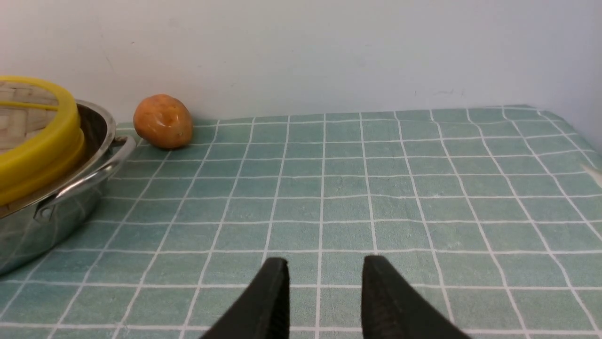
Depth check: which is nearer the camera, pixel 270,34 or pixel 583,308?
pixel 583,308
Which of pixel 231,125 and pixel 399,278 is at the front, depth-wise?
pixel 399,278
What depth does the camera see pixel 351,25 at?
20.1 inches
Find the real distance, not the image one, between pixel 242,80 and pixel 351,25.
6.2 inches
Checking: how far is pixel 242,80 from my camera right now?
22.3 inches
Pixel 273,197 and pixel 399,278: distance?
13.4 inches
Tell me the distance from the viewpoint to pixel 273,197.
17.2 inches
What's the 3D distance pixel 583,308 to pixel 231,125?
18.0 inches
